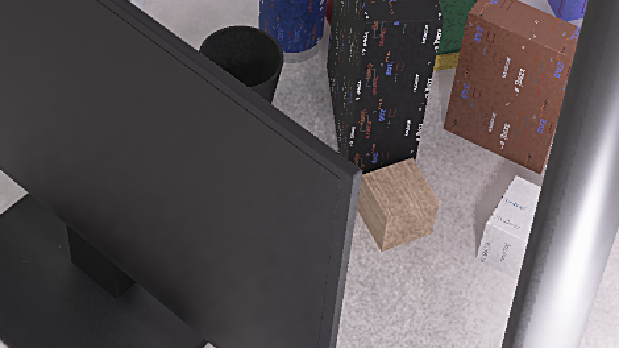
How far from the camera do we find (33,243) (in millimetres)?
1211

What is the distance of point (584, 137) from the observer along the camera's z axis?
618 mm

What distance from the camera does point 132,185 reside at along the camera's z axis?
3.258ft

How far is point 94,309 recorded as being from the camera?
1.176 meters

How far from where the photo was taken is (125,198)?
1015 mm

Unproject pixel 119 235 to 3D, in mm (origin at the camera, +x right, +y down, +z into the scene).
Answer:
(-145, 47, 1066)

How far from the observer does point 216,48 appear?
1.288 meters

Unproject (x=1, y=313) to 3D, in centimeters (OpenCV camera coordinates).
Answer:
(-25.7, 11.6, 116.8)

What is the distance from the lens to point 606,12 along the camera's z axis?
1.857 feet

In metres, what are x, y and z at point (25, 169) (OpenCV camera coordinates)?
(-0.227, -0.004, 1.117)

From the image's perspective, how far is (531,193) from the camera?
1.216 meters

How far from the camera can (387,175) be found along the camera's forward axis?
1227 mm
